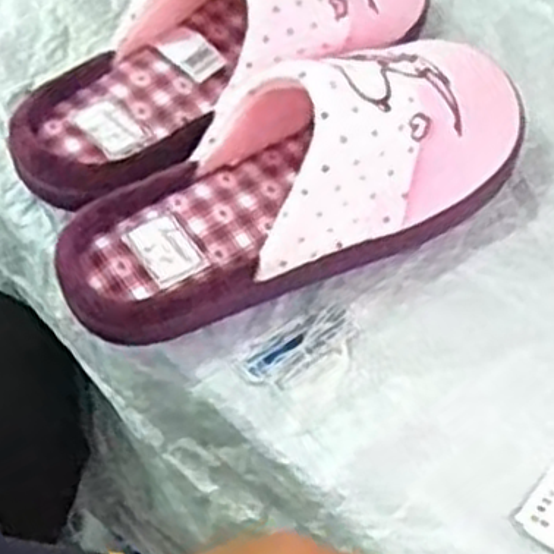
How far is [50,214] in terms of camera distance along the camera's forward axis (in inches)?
19.71

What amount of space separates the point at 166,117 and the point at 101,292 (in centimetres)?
10.7

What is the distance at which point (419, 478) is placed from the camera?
420 mm

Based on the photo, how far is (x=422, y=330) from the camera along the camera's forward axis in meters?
0.460

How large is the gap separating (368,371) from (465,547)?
92 mm

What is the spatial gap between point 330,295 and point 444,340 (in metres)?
0.059

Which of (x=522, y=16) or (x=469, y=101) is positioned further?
(x=522, y=16)

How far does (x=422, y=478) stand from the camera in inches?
16.52

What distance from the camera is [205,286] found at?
44.5cm

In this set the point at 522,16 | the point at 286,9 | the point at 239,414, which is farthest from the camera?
the point at 522,16

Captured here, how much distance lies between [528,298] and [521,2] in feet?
0.688

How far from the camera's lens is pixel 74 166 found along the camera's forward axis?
1.570 ft

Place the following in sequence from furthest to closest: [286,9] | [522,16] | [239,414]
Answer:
[522,16] → [286,9] → [239,414]

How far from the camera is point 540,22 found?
58.3 centimetres

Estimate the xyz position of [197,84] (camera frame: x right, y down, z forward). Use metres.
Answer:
(-0.040, -0.097, 0.516)

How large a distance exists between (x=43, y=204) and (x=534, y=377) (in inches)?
9.92

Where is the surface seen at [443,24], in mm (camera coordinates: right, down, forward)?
(96, -145, 584)

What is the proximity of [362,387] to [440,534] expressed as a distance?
75 millimetres

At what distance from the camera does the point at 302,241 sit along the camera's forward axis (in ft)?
1.477

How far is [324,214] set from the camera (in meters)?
0.448

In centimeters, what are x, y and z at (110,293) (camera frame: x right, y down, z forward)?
(-7.3, 0.8, 44.2)

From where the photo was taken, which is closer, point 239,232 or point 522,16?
point 239,232
